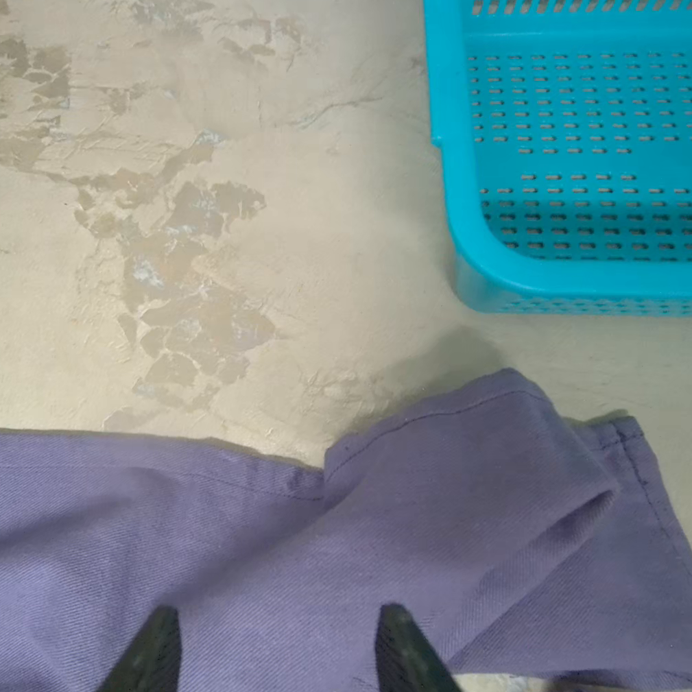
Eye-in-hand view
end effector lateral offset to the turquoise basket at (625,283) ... 12.5 centimeters right
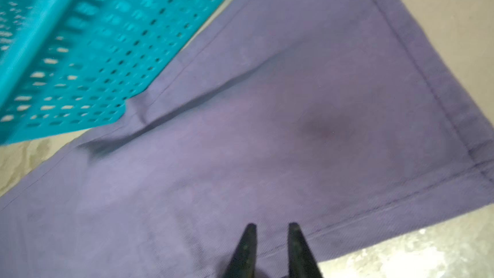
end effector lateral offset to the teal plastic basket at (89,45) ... 12.1 centimeters left
